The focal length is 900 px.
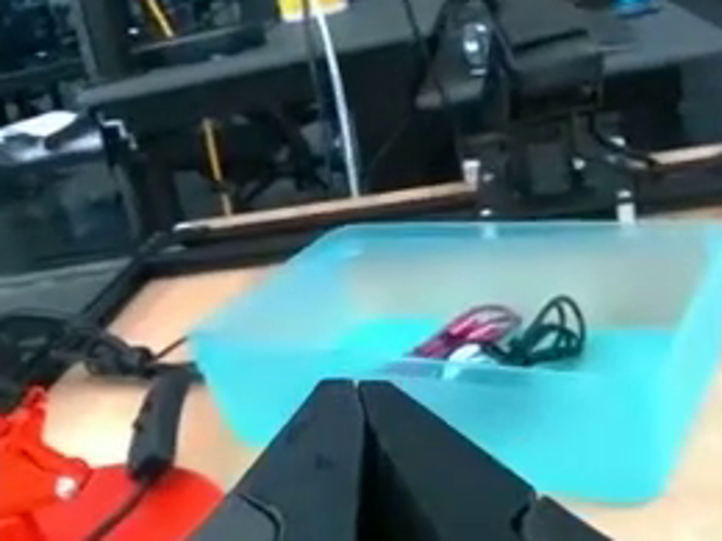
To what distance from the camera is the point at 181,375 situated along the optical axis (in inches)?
17.93

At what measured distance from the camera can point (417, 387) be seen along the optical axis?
419 mm

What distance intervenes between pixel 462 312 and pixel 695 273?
0.481ft

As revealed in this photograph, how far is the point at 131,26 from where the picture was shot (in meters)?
1.20

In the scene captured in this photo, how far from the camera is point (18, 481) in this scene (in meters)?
0.37

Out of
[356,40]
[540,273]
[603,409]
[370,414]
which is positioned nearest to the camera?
[370,414]

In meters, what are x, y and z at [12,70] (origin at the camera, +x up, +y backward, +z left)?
(0.811, -3.519, 1.415)

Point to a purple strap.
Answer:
[470, 331]

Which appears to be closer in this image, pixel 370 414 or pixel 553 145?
pixel 370 414

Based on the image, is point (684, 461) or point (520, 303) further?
point (520, 303)

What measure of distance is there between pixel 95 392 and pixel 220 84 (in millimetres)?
594

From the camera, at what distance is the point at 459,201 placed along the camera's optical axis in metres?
0.82

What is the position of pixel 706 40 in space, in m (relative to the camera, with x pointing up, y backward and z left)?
(0.265, -1.067, -0.393)

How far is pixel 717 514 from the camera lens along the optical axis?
0.38 meters

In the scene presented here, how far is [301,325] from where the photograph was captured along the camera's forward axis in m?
0.57

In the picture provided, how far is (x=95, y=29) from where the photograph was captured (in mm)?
1144

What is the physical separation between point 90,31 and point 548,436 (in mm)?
948

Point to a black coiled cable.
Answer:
(542,334)

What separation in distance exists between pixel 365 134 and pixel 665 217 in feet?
1.45
